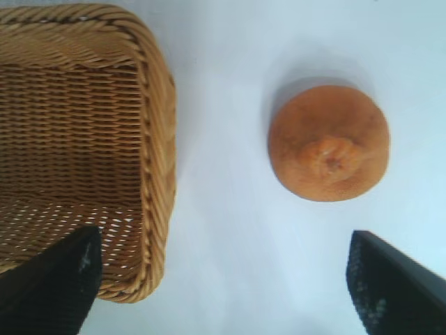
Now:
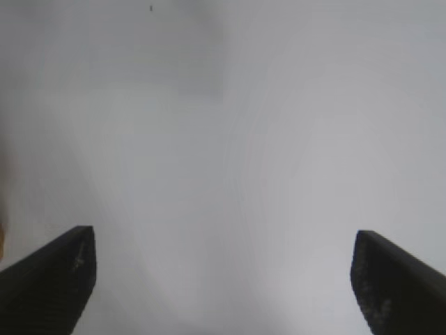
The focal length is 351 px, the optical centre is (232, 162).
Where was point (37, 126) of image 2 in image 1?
[232, 104]
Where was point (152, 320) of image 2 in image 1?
[276, 306]
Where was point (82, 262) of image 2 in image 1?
on the gripper
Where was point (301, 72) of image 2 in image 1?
out of view
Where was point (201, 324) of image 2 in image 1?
[322, 322]
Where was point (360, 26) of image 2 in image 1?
out of view
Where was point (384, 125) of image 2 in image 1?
out of view
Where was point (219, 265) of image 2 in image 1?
hidden
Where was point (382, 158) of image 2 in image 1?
out of view
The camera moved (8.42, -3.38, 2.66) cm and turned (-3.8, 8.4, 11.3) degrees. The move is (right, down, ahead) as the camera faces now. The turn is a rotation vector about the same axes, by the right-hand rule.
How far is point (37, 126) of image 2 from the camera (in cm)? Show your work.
In image 1: (232, 104)
Lens distortion: small
With the camera's turn undone = (232, 104) rotated by (3.8, -8.4, -11.3) degrees = (166, 85)
Disparity in x = 166 - 37 = 129 px
Pixels from centre = 166 - 232 = -66 px
Depth = (focal length · move right - pixels from centre · move ahead) / disparity = (351 · 8.42 - (-66) · 2.66) / 129 = (2955.42 - (-175.56)) / 129 = 3130.98 / 129 = 24.3 cm
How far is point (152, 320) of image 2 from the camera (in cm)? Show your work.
In image 1: (276, 306)
Lens distortion: small
With the camera's turn undone = (276, 306) rotated by (3.8, -8.4, -11.3) degrees = (248, 272)
Disparity in x = 248 - 152 = 96 px
Pixels from centre = 248 - 232 = 16 px
Depth = (focal length · move right - pixels from centre · move ahead) / disparity = (351 · 8.42 - 16 · 2.66) / 96 = (2955.42 - 42.56) / 96 = 2912.86 / 96 = 30.3 cm
